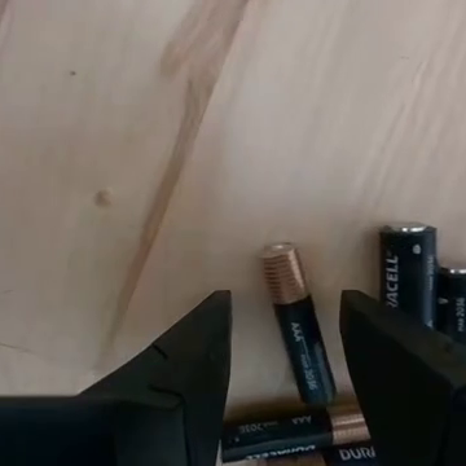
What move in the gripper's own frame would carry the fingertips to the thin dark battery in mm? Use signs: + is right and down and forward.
(3, 3, -5)
